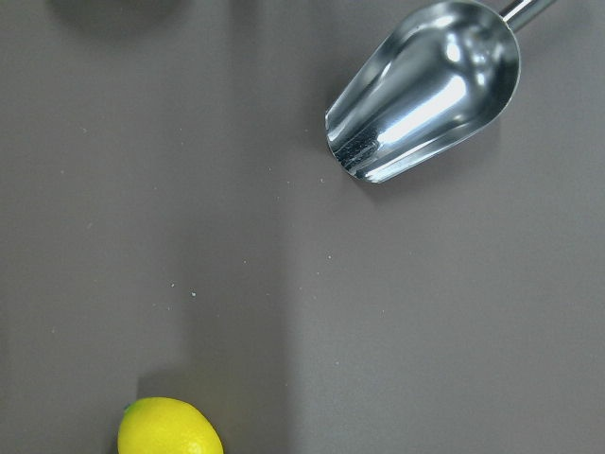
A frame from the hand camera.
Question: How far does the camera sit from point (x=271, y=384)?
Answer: 363 mm

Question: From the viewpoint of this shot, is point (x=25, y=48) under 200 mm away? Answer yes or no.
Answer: no

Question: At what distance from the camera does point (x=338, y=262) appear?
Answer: 356 mm

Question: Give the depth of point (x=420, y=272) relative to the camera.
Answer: 350 mm

